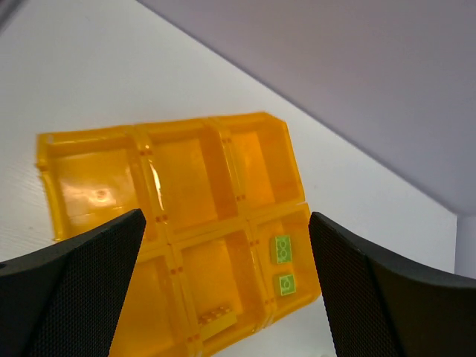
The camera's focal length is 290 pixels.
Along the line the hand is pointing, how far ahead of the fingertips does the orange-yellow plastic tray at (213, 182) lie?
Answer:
22.2 cm.
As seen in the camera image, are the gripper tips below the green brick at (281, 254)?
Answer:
No.
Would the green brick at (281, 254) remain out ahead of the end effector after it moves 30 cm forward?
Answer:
no
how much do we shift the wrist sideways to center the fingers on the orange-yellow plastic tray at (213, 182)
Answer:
Roughly 3.5 cm to the left for the orange-yellow plastic tray at (213, 182).
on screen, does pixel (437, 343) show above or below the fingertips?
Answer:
In the picture, pixel (437, 343) is below the fingertips.
